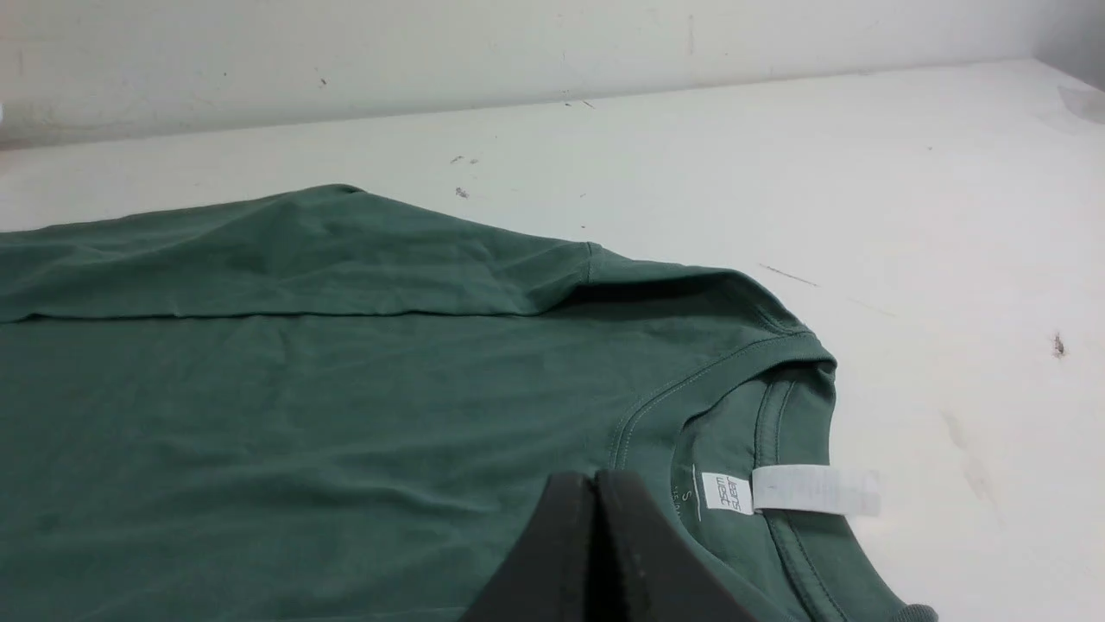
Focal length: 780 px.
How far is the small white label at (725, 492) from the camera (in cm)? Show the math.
True size ≈ 1.8 cm
Opposite edges: (704, 489), (751, 496)
Apparent size = √((751 − 704)² + (496 − 489)²) = 48 px
Depth = focal length × true size / apparent size = 780 × 1.8 / 48 = 29.2 cm
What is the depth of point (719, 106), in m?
0.693
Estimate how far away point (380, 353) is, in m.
0.402
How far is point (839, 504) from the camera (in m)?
0.298
